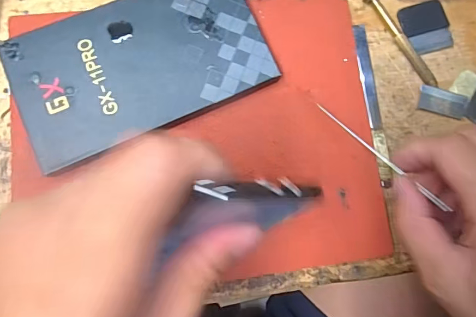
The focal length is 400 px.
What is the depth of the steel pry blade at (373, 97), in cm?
30.7
